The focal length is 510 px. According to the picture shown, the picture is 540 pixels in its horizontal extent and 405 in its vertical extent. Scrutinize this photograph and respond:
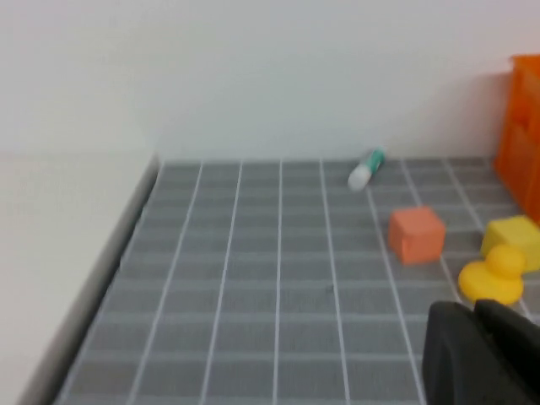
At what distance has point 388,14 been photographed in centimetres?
53.0

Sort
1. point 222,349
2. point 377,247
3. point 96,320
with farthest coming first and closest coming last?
point 377,247, point 96,320, point 222,349

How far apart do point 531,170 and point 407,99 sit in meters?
0.157

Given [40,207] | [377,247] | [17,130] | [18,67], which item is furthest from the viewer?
[17,130]

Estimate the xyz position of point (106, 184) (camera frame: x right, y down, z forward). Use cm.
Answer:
(-18.0, -2.8, 57.5)

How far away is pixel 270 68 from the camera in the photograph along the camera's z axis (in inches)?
22.38

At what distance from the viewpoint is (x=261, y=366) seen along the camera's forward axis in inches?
14.37

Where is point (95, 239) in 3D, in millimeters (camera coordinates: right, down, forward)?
(-163, 28, 487)

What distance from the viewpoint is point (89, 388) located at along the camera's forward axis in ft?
1.167

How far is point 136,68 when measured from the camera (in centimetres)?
57.7

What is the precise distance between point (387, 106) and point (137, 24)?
0.290 meters

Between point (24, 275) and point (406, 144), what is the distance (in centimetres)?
43.4

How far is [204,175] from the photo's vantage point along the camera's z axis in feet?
1.997

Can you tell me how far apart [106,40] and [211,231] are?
244 millimetres

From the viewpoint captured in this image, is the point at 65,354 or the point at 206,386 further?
the point at 65,354

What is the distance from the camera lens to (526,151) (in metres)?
0.499

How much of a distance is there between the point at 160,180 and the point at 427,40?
0.334m

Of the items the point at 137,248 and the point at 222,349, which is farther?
the point at 137,248

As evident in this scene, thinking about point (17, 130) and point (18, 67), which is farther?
point (17, 130)

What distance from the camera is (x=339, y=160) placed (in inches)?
24.46

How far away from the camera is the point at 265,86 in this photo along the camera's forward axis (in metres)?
0.580

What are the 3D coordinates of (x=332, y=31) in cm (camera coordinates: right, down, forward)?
(6.9, -18.9, 54.3)

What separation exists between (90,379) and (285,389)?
0.138m
